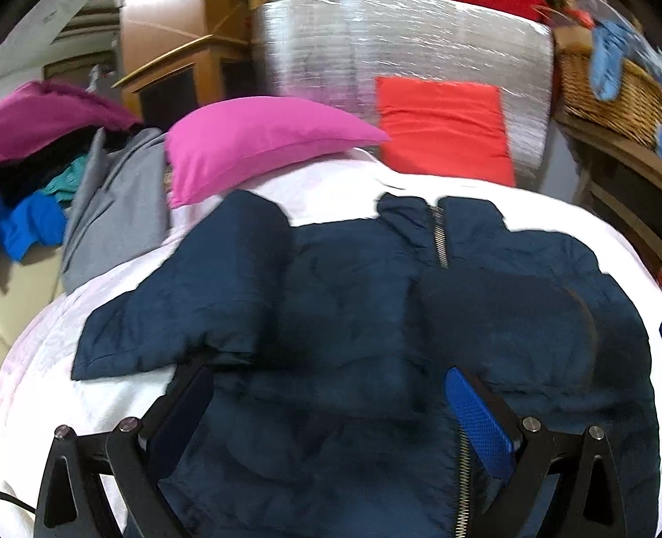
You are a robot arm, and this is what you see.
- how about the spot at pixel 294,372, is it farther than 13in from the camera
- No
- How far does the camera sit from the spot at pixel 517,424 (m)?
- Around 0.059m.
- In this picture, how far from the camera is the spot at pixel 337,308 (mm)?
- Roughly 258mm from the viewpoint.
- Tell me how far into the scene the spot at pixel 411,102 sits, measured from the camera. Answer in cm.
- It's about 67.6cm away.
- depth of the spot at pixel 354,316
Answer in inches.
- Close to 9.8in.
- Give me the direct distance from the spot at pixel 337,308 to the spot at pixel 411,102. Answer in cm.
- approx 71.5cm
